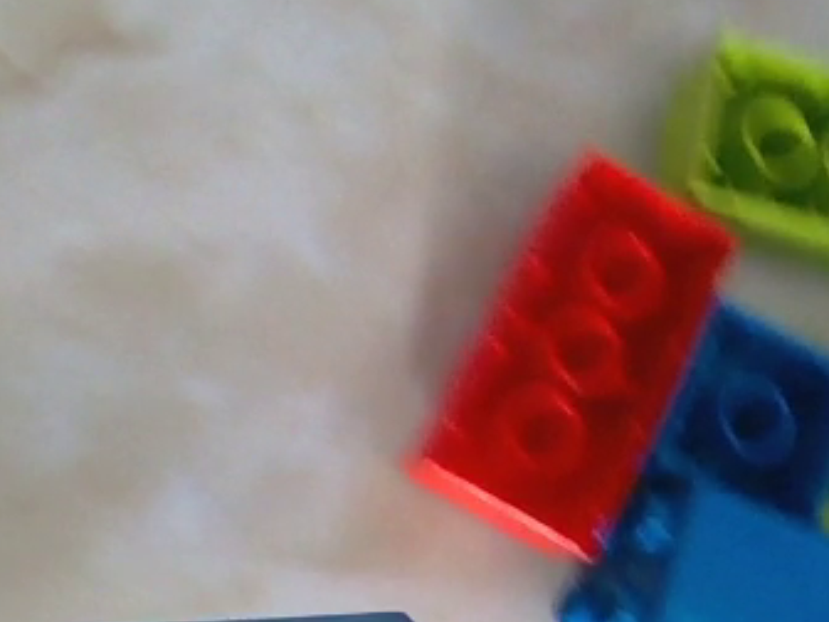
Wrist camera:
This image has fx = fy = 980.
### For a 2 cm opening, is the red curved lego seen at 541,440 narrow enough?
Nope

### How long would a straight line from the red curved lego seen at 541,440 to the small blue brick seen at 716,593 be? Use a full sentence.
Going straight from the red curved lego seen at 541,440 to the small blue brick seen at 716,593 covers 3.6 cm.

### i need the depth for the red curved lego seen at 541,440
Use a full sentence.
The red curved lego seen at 541,440 sits 16.4 cm from the camera.

